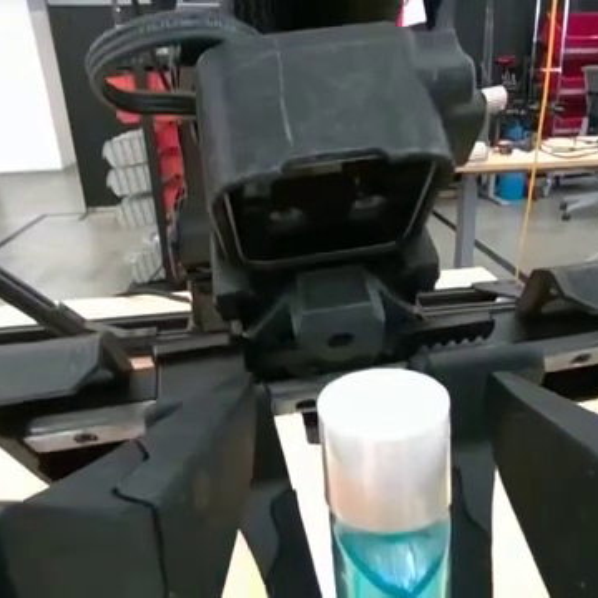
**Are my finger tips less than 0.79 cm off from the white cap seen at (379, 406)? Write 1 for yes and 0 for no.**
0

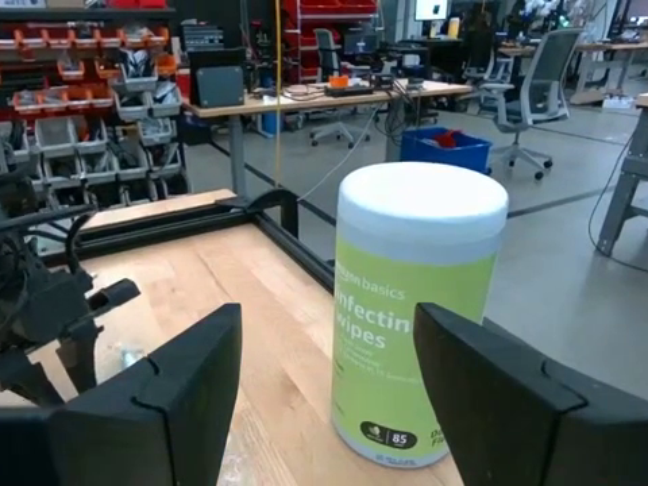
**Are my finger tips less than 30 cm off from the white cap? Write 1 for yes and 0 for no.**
1

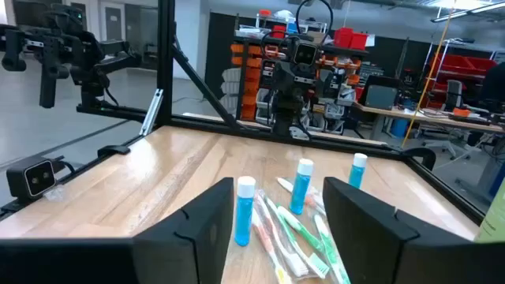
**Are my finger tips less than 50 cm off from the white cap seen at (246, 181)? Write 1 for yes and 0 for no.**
1

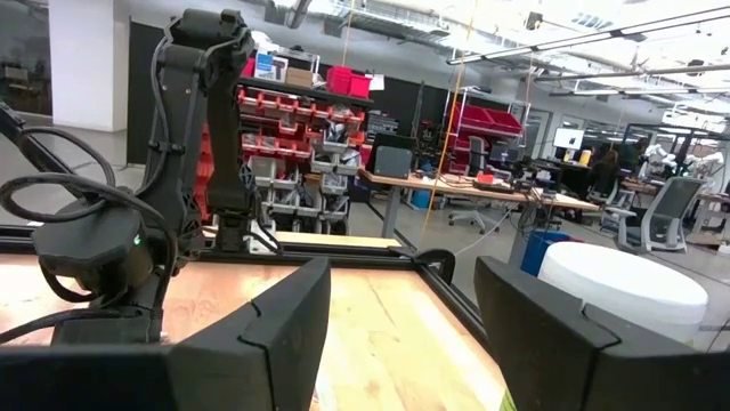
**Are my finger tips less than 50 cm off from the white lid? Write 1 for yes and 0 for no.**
1

